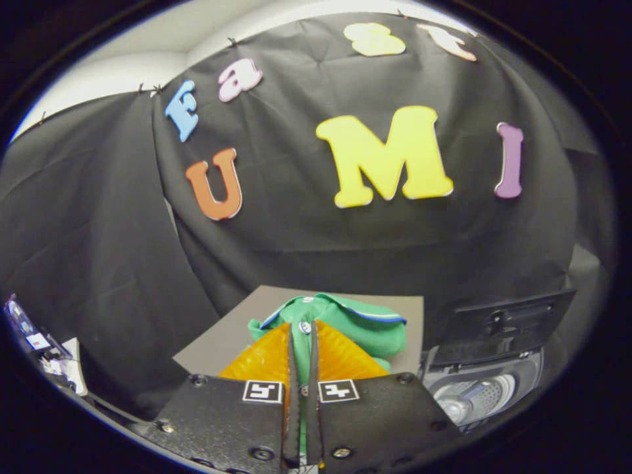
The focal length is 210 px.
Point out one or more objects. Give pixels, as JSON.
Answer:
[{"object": "green shirt", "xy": [363, 326]}]

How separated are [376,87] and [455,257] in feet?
2.238

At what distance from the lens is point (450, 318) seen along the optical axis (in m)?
0.739

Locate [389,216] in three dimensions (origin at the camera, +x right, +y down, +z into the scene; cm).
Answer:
(22.8, -7.2, 63.0)

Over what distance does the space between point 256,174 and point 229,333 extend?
22.75 inches

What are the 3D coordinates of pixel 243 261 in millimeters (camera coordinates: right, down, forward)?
(-314, 119, 878)

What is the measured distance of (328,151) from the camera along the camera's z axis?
58.2 centimetres

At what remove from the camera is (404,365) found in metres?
0.217

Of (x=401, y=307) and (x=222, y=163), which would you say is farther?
(x=222, y=163)

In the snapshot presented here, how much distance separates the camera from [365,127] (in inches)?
20.29

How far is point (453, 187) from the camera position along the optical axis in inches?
20.56

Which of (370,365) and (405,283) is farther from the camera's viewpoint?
(405,283)

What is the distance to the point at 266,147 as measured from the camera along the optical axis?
0.632m

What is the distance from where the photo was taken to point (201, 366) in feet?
0.803

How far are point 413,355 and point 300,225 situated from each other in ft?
1.917

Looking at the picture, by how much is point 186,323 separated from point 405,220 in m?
0.992

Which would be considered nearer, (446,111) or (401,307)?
(401,307)

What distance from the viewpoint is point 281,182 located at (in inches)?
26.50
